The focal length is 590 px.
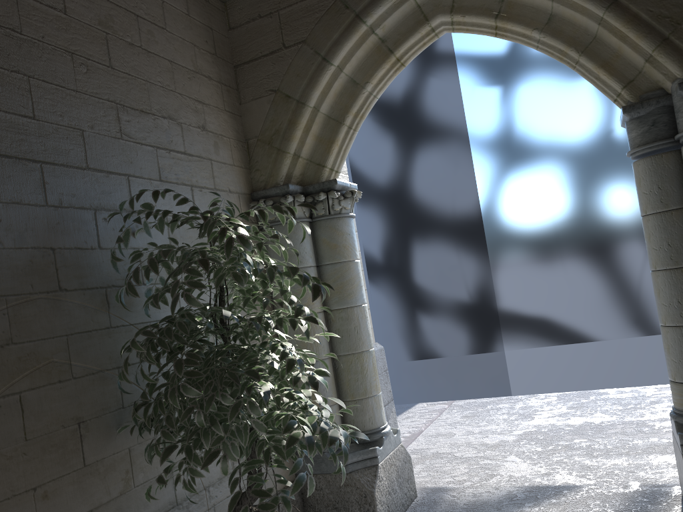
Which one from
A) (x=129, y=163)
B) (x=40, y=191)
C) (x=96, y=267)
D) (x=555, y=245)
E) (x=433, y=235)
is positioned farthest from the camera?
(x=433, y=235)

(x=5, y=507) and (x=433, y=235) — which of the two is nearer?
(x=5, y=507)

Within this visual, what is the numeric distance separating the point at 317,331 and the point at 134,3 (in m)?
1.61

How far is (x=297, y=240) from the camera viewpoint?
2886mm

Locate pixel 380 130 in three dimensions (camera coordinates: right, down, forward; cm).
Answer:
(31, -120, 464)

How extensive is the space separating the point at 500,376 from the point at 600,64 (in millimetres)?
6610

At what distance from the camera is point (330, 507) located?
9.28 ft

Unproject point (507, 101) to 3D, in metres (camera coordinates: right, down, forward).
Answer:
(1.19, -1.31, 4.24)

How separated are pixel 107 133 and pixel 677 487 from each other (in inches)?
116

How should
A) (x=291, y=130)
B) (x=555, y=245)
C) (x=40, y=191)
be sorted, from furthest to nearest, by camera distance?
1. (x=555, y=245)
2. (x=291, y=130)
3. (x=40, y=191)

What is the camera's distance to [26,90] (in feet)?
5.99

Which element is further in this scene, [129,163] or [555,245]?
[555,245]

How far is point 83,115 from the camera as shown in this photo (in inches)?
79.6

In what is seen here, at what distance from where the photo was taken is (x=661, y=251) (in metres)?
2.39

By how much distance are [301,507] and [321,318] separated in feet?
3.03

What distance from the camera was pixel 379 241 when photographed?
4685 mm

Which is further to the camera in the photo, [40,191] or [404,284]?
[404,284]

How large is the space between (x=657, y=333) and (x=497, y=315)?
3.43 ft

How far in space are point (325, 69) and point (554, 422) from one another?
119 inches

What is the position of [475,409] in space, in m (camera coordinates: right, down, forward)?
(1.16, 1.09, 5.11)

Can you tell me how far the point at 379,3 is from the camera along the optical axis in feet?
8.68

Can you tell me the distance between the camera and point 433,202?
4494mm

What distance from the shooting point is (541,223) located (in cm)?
419
